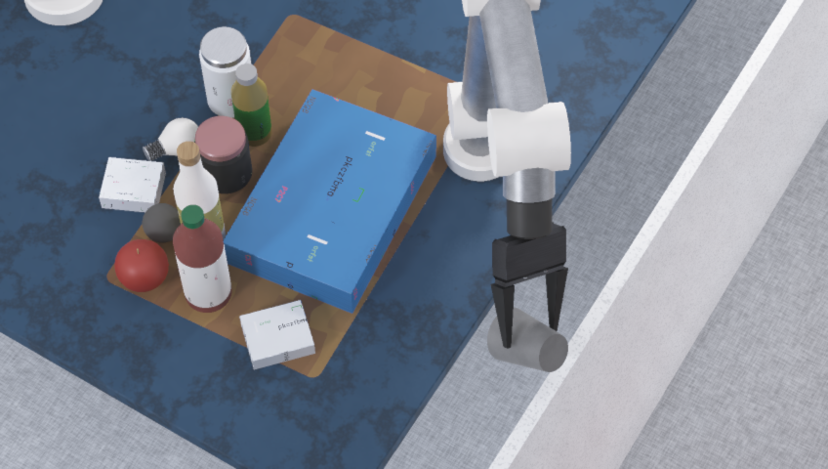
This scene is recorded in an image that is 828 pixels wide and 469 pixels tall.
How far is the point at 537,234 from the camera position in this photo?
2217mm

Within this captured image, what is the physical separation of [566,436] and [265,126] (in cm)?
63.4

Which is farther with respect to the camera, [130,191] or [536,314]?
[536,314]

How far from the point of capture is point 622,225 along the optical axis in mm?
3476

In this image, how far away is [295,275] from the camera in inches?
100.62

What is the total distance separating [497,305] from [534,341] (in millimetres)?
65

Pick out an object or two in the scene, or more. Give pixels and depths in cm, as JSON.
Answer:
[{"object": "bulb", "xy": [171, 139], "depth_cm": 267.6}, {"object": "ball", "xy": [160, 222], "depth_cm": 259.6}]

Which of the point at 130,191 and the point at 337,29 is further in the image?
the point at 337,29

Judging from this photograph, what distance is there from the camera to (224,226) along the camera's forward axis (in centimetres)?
261.5

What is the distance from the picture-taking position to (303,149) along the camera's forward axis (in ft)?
8.70

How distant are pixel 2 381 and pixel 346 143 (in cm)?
100.1

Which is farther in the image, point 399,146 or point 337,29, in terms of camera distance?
point 337,29

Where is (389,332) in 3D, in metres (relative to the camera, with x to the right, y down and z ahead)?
(-0.035, 0.137, 2.563)

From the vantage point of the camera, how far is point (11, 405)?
3.29 meters

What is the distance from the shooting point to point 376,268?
261.4 cm

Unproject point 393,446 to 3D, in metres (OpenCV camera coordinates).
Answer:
(-0.027, 0.286, 2.479)

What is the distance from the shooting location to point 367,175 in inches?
103.51

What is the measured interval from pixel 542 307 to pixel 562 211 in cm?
21.3
